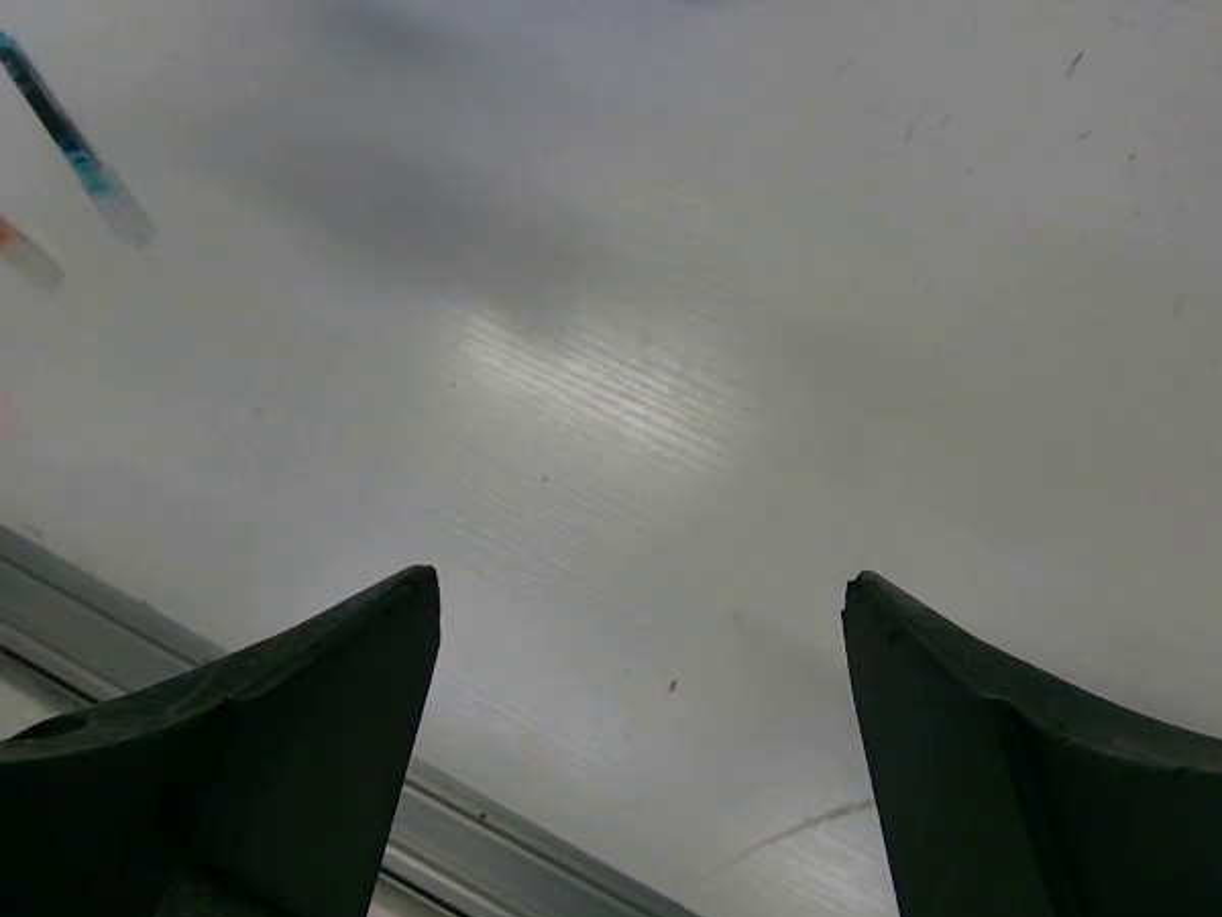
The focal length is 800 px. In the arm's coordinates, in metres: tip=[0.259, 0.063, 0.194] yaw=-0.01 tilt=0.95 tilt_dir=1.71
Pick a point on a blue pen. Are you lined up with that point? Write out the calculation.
Blue pen: at (119, 208)
Going straight down, the gripper lands at: (746, 557)
Error right in the picture ≈ -0.309 m
Error up in the picture ≈ 0.168 m
Picture right, in the arm's axes = (cos(yaw), sin(yaw)) = (cos(-0.01), sin(-0.01)) = (1.000, -0.010)
Picture up, in the arm's axes = (-sin(yaw), cos(yaw)) = (0.010, 1.000)
Move = error right · picture right + error up · picture up = -0.309 · (1.000, -0.010) + 0.168 · (0.010, 1.000) = (-0.307, 0.171) m
Target = tip + move = (0.259, 0.063) + (-0.307, 0.171) = (-0.048, 0.234) m
Distance to move = √((-0.307)² + 0.171²) = 0.351 m
Lined up (within 0.02 m)? 0.351 ≥ 0.02, so no
